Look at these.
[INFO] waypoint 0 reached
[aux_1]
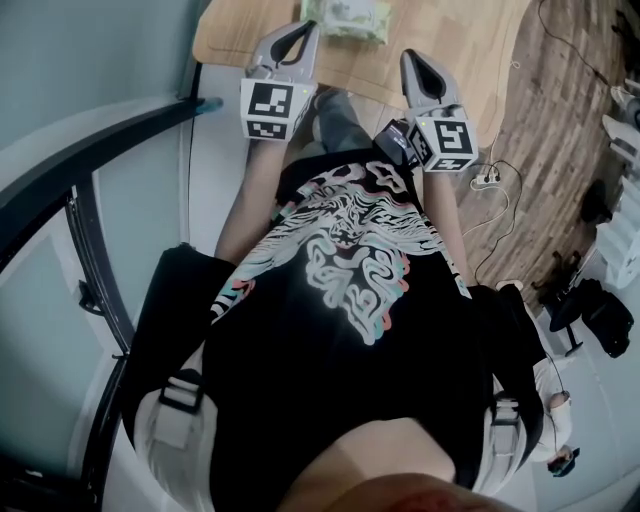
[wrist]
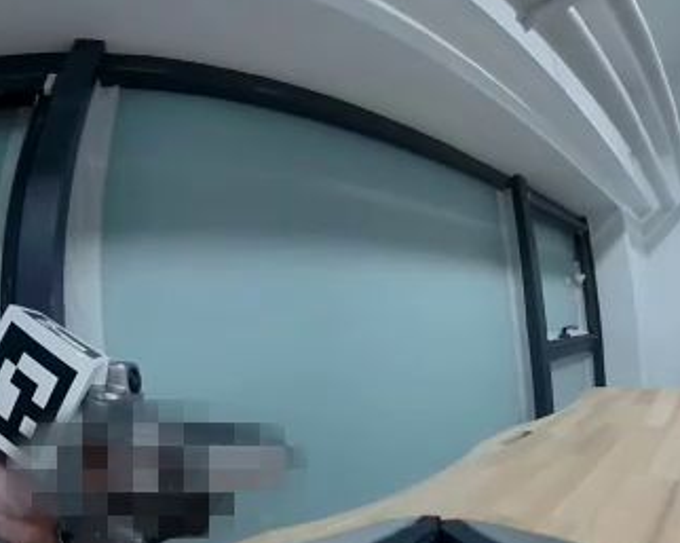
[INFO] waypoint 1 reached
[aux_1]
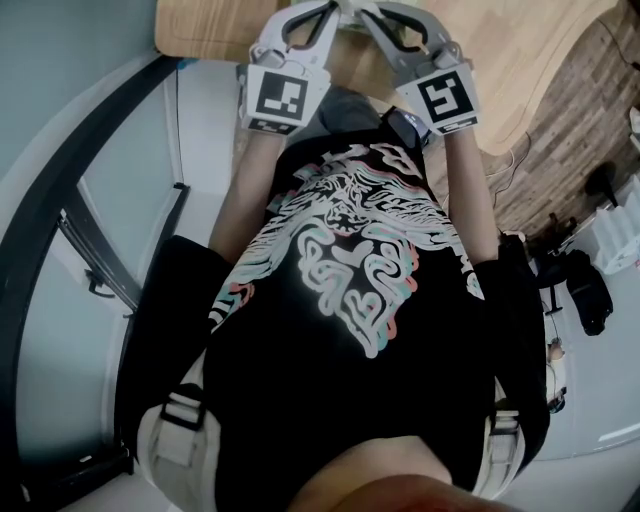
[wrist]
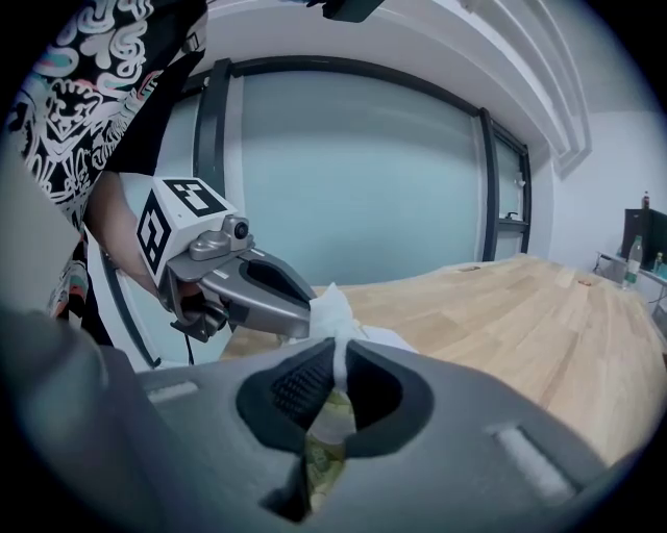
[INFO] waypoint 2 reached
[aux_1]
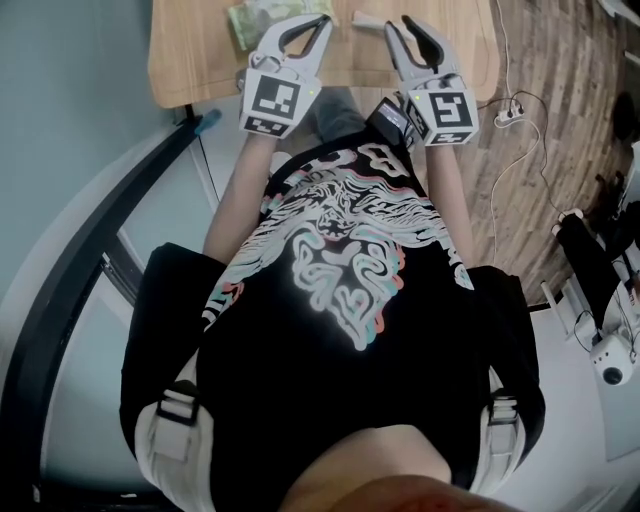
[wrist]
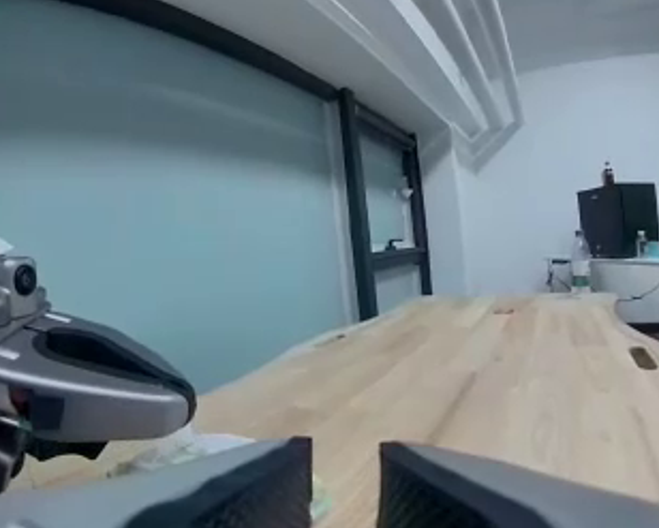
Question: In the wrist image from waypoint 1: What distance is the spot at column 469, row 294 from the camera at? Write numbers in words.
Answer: Thirty-two centimetres

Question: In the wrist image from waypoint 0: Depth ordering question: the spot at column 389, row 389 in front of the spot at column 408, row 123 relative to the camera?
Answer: Yep

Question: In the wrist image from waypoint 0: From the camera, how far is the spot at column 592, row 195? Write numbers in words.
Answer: One hundred fifty-five centimetres

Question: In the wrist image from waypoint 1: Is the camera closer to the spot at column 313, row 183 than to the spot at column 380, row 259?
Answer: Yep

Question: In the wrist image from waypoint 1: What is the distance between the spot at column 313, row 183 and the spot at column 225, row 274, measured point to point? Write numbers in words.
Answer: Sixty-eight centimetres

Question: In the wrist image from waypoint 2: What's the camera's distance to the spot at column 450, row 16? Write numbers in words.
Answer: One hundred twenty-five centimetres

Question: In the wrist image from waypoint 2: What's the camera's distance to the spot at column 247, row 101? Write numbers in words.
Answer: One hundred seventeen centimetres

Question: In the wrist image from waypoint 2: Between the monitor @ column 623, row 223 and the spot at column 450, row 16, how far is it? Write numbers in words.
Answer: One hundred sixty-three centimetres

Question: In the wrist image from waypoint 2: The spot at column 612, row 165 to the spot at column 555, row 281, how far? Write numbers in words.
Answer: One hundred eighteen centimetres

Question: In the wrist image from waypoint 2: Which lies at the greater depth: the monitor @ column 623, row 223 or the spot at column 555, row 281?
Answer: The spot at column 555, row 281

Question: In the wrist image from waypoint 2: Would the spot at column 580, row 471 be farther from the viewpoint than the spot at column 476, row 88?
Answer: Nope

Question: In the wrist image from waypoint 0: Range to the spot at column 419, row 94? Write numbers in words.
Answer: One hundred two centimetres

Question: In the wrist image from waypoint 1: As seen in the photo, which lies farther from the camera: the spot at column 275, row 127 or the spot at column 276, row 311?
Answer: The spot at column 275, row 127

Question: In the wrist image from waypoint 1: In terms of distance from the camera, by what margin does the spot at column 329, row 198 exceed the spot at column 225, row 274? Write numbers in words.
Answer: Sixty centimetres

